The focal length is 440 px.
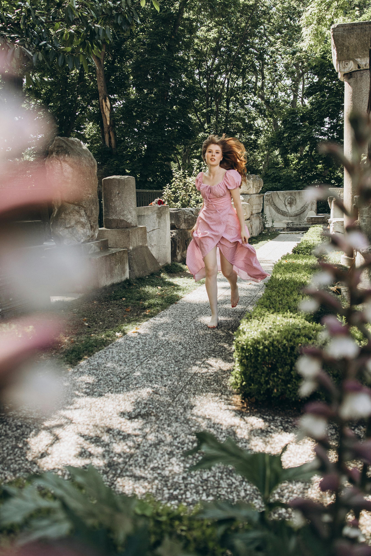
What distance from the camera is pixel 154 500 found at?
1.58 meters

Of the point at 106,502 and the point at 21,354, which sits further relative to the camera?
the point at 21,354

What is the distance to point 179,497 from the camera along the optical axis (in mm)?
2241

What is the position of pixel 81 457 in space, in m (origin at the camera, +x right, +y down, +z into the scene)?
(-0.59, 1.02, 2.63)

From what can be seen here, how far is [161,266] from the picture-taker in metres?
9.18

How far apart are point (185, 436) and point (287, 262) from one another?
3677 mm

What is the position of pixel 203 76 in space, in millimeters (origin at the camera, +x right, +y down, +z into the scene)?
(1064, -11750, 24901)

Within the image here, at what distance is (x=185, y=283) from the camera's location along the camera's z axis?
788 cm

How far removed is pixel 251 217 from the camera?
48.4ft

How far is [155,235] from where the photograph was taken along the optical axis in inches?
356

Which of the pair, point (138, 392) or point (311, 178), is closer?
point (138, 392)

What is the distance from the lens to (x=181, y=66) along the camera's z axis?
2005 cm

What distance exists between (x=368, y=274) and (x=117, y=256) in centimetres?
412

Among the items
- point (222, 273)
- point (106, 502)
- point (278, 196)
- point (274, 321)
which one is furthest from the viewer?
point (278, 196)

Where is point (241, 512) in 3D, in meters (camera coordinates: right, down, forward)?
(0.15, 0.61, 1.19)

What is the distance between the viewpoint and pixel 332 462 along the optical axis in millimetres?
2748

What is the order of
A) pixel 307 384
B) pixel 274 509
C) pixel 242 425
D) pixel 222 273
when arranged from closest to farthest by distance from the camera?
1. pixel 307 384
2. pixel 274 509
3. pixel 242 425
4. pixel 222 273

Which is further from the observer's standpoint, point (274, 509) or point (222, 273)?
point (222, 273)

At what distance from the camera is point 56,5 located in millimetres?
5298

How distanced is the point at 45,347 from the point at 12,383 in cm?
98

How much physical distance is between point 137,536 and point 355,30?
8227 mm

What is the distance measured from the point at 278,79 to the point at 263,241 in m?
17.3

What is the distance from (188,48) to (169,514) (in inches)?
887
